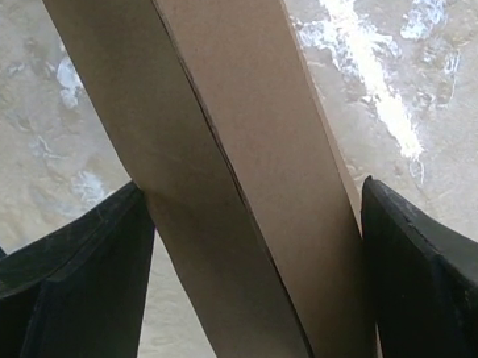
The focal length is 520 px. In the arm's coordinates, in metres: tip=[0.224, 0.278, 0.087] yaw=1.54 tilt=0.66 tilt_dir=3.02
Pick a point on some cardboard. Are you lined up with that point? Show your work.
Cardboard: pixel (167, 13)
Spot straight below the gripper: (259, 190)
Gap right in the picture ≈ -0.019 m
Gap up in the picture ≈ 0.050 m
Picture right, in the arm's axes = (cos(yaw), sin(yaw)) = (cos(1.54), sin(1.54)) = (0.031, 1.000)
Picture up, in the arm's axes = (-sin(yaw), cos(yaw)) = (-1.000, 0.031)
Move = gap right · picture right + gap up · picture up = -0.019 · (0.031, 1.000) + 0.050 · (-1.000, 0.031) = (-0.051, -0.017) m
Goal = tip + move = (0.224, 0.278) + (-0.051, -0.017) = (0.173, 0.261) m
Distance to move = √((-0.051)² + (-0.017)²) = 0.054 m
Lined up (within 0.02 m)? 0.054 ≥ 0.02, so no
